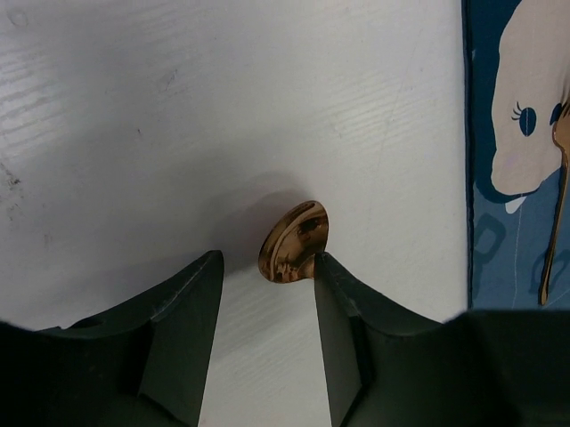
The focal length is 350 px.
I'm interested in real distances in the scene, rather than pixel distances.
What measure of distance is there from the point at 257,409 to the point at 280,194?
0.415ft

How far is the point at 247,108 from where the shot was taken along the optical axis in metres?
0.134

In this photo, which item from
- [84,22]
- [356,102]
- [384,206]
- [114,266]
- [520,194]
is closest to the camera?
[84,22]

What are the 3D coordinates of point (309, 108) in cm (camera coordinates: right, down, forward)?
(1.2, -4.6, 14.5)

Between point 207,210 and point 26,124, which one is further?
point 207,210

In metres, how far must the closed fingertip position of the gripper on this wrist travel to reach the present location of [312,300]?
0.049

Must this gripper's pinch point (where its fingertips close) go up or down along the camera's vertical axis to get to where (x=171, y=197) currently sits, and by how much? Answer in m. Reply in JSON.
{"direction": "up", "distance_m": 0.025}

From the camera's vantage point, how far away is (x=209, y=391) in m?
0.175

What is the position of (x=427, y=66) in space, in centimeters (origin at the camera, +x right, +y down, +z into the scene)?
(6.9, -7.3, 16.4)

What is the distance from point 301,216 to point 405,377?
96mm

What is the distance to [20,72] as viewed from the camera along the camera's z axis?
10.1 centimetres

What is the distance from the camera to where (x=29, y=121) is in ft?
0.346

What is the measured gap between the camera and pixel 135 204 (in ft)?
0.419

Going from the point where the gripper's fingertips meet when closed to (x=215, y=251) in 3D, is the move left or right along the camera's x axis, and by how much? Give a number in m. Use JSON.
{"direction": "left", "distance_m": 0.022}

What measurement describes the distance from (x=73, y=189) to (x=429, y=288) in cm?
20.8

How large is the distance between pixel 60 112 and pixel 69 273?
0.186ft

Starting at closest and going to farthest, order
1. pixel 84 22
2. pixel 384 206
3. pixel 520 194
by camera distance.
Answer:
pixel 84 22 → pixel 384 206 → pixel 520 194

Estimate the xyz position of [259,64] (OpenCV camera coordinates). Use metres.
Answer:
(-0.008, -0.058, 0.130)

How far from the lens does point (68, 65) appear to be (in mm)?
105

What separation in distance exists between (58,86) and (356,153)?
0.119 meters

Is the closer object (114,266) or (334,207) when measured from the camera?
(114,266)

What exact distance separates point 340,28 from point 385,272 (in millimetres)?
130

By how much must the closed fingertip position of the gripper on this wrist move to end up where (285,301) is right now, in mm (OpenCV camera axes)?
(7, 25, 27)

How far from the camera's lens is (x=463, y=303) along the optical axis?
25.3 cm

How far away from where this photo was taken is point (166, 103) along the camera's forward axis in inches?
4.75

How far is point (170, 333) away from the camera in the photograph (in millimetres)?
81
